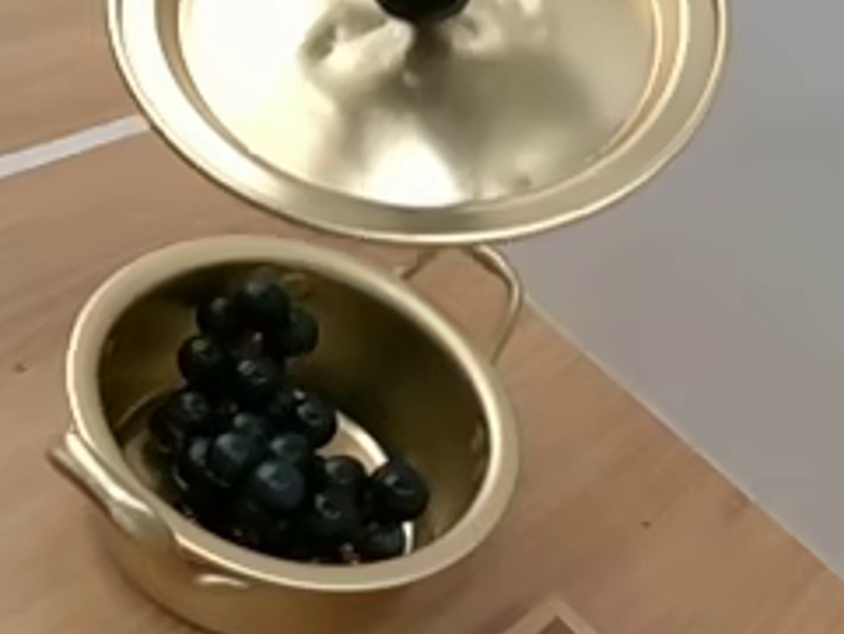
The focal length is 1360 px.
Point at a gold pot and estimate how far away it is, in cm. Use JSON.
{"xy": [414, 394], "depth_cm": 55.2}
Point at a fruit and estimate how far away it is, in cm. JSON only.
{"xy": [397, 495], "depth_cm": 49.0}
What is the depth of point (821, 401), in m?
0.595
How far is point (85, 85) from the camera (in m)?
0.685
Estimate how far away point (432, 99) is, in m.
0.372
